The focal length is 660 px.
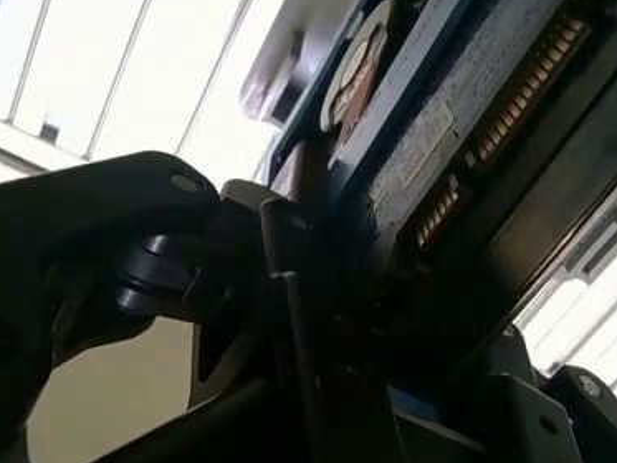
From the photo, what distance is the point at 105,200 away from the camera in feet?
0.32

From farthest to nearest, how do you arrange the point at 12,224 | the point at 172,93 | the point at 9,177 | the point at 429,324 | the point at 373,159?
the point at 9,177 → the point at 172,93 → the point at 373,159 → the point at 429,324 → the point at 12,224

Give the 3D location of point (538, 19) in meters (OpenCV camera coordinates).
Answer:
(0.034, -0.031, 0.094)

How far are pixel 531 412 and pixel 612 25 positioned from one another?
56 mm

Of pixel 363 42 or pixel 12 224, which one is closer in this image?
pixel 12 224

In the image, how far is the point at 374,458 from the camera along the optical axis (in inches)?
2.89

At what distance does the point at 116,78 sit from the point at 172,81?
1.06 inches

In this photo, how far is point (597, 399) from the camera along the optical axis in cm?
11.3

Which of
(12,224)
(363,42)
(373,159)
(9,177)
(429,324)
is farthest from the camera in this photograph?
(9,177)

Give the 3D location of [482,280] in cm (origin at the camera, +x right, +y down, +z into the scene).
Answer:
(2.8, 0.8, 10.4)

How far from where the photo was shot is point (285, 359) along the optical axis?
3.41 inches

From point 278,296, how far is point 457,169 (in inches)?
1.37

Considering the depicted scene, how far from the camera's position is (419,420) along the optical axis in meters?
0.10

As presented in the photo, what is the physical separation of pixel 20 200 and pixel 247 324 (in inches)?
1.48

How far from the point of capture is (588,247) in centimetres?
31.4

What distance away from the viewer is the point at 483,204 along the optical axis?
101 millimetres

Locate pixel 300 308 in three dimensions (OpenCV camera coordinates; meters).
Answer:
(-0.001, 0.011, 0.093)

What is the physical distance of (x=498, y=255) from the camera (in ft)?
0.33

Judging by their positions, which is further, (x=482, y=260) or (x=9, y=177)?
(x=9, y=177)

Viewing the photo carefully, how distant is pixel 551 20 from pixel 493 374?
0.06m

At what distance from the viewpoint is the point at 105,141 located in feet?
1.10

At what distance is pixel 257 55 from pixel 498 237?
22.7cm
